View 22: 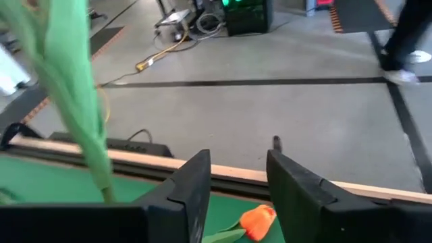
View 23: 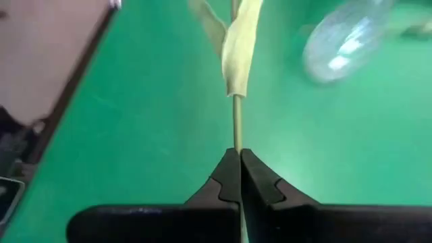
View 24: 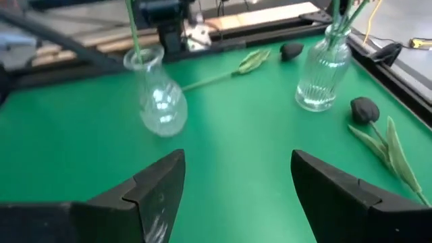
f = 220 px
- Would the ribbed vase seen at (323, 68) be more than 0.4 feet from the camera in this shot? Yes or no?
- Yes
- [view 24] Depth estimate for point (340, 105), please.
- 1.2 feet
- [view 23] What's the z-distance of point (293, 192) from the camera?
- 0.2 feet
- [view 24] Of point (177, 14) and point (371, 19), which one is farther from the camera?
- Point (371, 19)
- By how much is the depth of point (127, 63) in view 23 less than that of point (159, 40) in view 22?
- 8.4 feet
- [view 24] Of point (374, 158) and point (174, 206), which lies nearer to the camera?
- Point (174, 206)
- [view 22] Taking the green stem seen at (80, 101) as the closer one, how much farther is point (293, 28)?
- 7.4 feet
